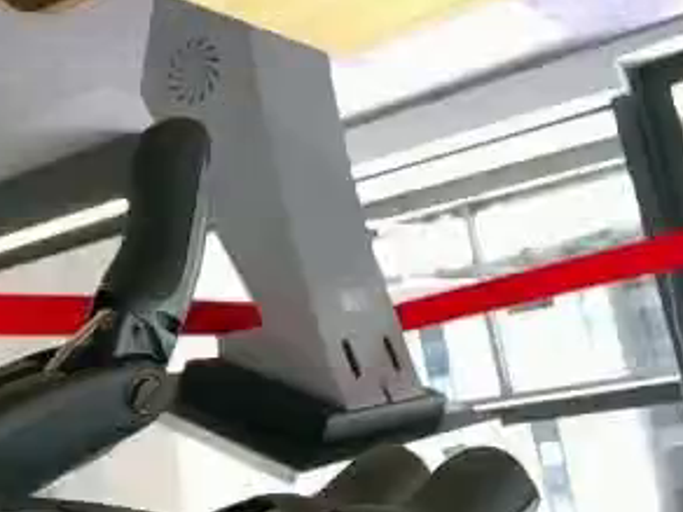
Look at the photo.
How far does the camera sit from the spot at pixel [656, 188]? (Unit: m)
Answer:
4.03 m
The spot at pixel [571, 132] and the spot at pixel [104, 50]: which is further from the camera?
Answer:
the spot at pixel [571, 132]
Find out if the spot at pixel [263, 5] is farther than 0.2 m from the camera
Answer:
yes
Distance, the spot at pixel [256, 111] to the spot at pixel [571, 132]? (Unit: m)
Answer:
2.99 m
